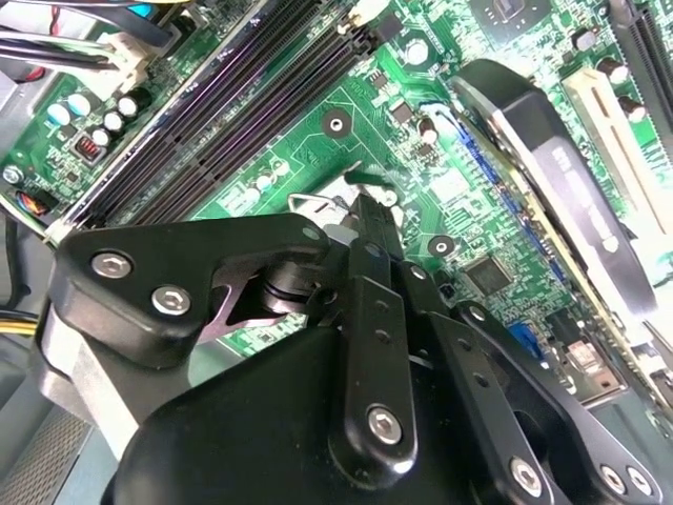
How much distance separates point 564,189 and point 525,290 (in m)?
0.120

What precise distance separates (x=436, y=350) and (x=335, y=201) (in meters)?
0.097

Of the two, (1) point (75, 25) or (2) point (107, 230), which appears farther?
(1) point (75, 25)

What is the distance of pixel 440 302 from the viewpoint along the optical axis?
0.117 m

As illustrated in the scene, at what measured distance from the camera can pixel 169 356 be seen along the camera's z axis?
72mm

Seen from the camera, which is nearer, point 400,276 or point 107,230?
point 107,230

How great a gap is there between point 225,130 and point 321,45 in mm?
48

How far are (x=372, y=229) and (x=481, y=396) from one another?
2.89 inches

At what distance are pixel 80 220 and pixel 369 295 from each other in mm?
141

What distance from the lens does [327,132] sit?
16.7cm

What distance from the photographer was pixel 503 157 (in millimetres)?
104

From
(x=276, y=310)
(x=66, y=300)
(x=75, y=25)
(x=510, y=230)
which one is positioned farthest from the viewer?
(x=510, y=230)

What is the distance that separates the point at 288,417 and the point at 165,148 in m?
0.134

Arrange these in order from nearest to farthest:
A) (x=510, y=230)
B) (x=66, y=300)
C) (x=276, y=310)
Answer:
(x=66, y=300) → (x=276, y=310) → (x=510, y=230)

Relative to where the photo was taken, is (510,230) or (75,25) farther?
(510,230)

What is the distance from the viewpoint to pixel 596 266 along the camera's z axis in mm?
114

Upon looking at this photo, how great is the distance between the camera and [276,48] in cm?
14.5

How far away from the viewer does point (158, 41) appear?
0.407ft

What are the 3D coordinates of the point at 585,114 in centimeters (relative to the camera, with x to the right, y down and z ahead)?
(9.2, -5.0, 15.2)

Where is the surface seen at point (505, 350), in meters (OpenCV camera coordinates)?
(0.044, 0.026, 0.108)

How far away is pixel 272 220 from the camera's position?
11.3 centimetres

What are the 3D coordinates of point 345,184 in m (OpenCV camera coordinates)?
(0.004, -0.027, 0.171)

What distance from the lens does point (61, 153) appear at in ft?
0.567
